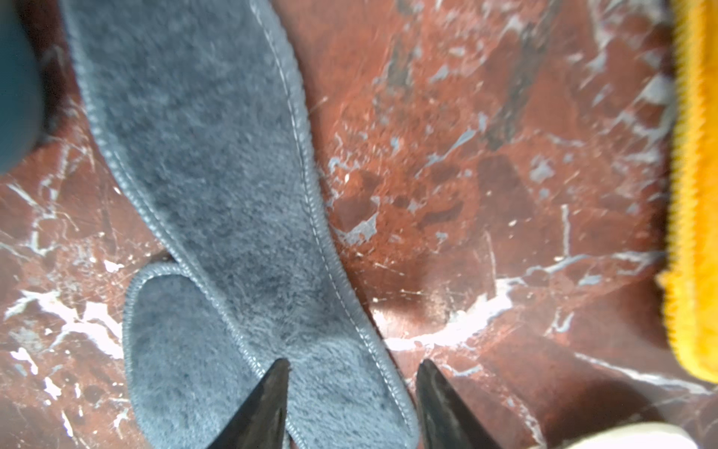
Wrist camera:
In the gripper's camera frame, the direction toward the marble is up.
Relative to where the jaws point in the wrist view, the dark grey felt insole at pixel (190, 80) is 9 cm up.
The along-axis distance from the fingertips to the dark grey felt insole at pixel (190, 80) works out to 4 cm.
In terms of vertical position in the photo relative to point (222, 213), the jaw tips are further down.
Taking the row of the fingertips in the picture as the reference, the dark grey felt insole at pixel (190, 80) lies above it.
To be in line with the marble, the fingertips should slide 5 cm to the right.
